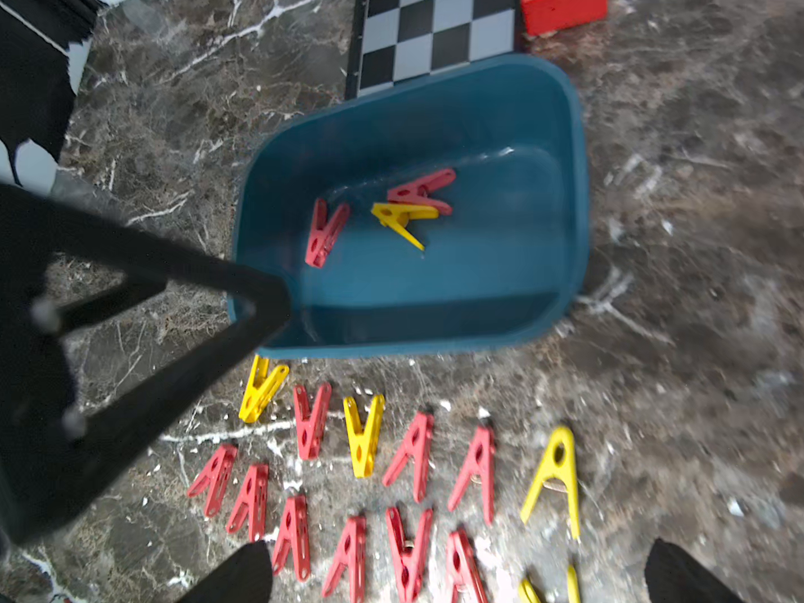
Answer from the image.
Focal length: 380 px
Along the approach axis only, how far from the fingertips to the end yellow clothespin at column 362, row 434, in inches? Close to 6 inches.
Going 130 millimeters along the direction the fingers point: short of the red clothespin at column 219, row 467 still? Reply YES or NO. YES
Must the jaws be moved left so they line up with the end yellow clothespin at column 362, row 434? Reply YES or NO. YES
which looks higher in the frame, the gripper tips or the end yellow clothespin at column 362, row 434 In the frame, the end yellow clothespin at column 362, row 434 appears higher than the gripper tips.
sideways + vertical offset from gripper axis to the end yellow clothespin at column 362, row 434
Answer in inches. Shift 3 inches to the left and 4 inches down.
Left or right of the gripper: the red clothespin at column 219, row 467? The answer is left.
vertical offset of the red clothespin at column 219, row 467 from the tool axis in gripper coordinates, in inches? The gripper's vertical error to the red clothespin at column 219, row 467, expressed in its own frame, is 6 inches down.
